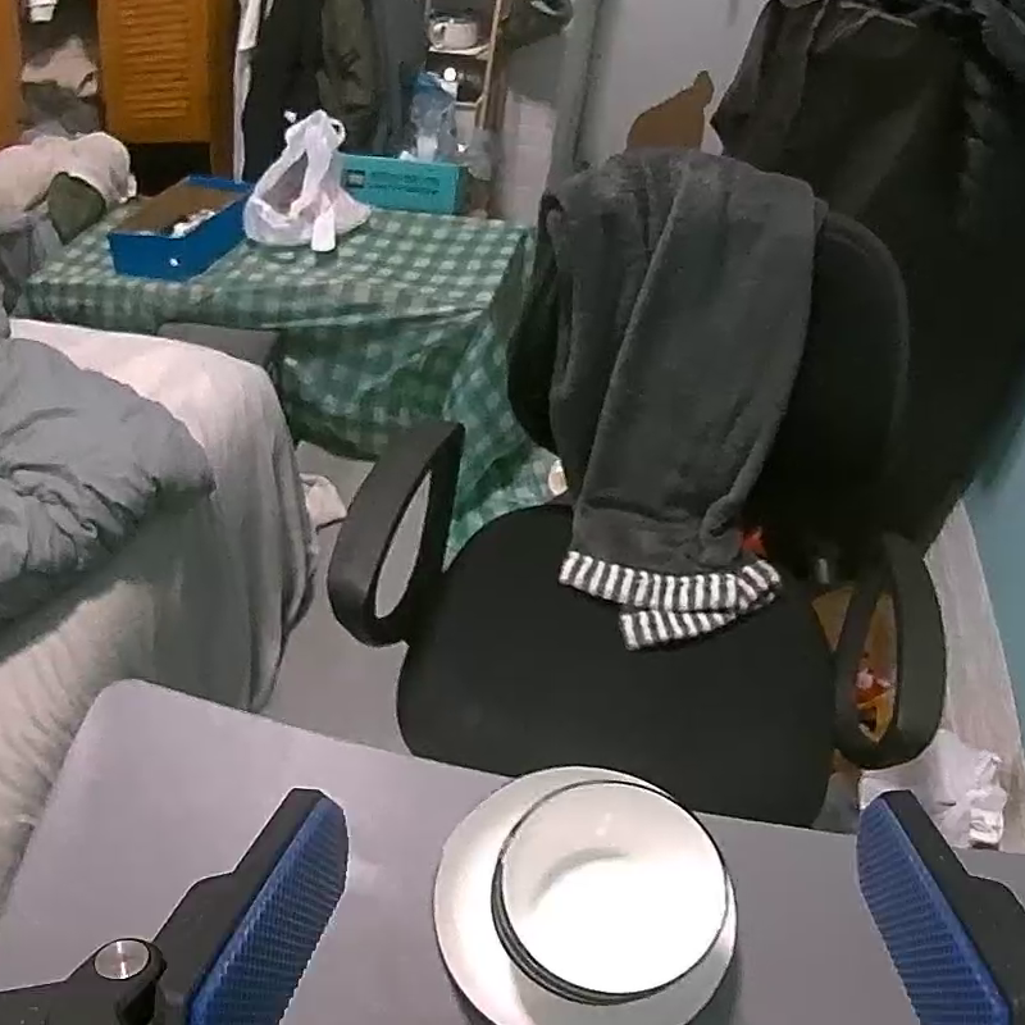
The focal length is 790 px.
Q: To slide the dark grey garment at pixel x=684, y=258 to the nearest side edge of the photo, which way should it move, left or right?
A: right
Q: Suppose the arm on whichever side of the frame is closer handles the dark grey garment at pixel x=684, y=258. Is that the right-side arm?
A: yes
